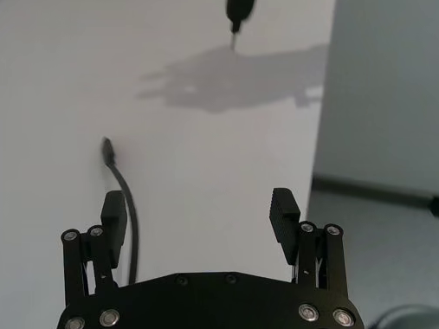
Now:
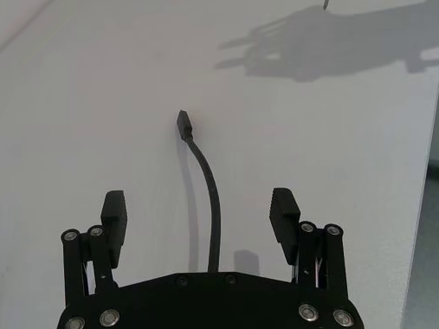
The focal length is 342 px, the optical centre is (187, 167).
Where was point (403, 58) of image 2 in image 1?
[293, 95]
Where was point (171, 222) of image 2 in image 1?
hidden
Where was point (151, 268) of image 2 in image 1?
hidden
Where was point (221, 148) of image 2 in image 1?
[141, 172]
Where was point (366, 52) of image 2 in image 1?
[264, 88]
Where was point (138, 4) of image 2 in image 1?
[61, 33]
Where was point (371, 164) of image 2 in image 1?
[267, 183]
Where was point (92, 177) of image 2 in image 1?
[13, 204]
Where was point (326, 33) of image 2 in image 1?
[232, 70]
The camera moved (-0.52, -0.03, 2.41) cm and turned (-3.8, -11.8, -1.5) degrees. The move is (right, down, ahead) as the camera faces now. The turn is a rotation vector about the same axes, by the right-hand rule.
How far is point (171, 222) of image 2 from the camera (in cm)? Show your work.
Match in image 1: hidden, so can't triangulate
Estimated depth ≈ 24.1 cm
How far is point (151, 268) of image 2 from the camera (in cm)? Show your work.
Match in image 1: hidden, so can't triangulate
Estimated depth ≈ 22.0 cm
